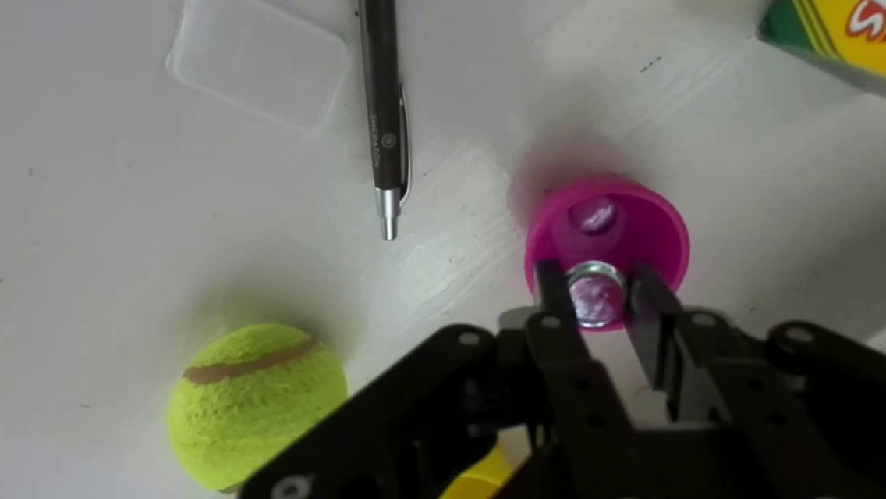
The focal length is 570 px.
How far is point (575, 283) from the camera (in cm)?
18.0
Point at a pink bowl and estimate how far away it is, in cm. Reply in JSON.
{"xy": [669, 237], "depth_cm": 19.6}
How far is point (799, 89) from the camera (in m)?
0.215
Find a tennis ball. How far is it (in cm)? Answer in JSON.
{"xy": [256, 401], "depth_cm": 19.2}
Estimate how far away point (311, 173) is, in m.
0.214
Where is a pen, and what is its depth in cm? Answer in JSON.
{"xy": [381, 77], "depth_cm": 19.3}
